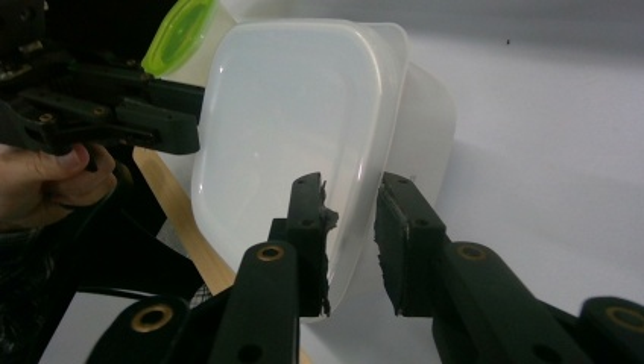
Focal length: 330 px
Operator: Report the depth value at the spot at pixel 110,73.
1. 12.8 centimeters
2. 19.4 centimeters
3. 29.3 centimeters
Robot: 2
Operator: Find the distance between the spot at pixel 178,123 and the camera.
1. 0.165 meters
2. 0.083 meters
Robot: 1
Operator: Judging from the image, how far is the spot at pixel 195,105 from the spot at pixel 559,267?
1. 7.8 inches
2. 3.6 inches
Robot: 1
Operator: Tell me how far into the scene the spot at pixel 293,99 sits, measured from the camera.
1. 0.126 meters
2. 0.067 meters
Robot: 1
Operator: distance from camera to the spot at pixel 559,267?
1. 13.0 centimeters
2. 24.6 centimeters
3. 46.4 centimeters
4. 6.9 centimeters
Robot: 1
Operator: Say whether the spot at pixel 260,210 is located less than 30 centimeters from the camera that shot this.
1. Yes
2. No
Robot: 1
